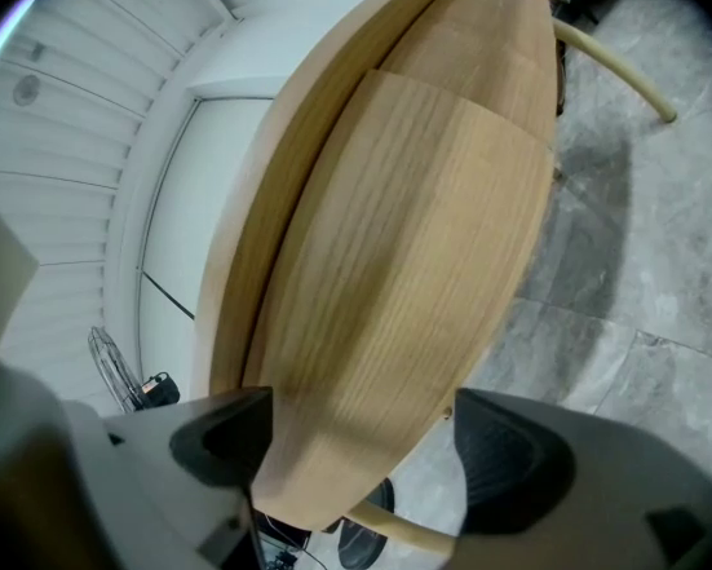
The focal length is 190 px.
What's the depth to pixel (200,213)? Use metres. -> 1.22 m
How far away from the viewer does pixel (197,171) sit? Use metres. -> 1.21 m
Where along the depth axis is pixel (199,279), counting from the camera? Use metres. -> 1.26 m
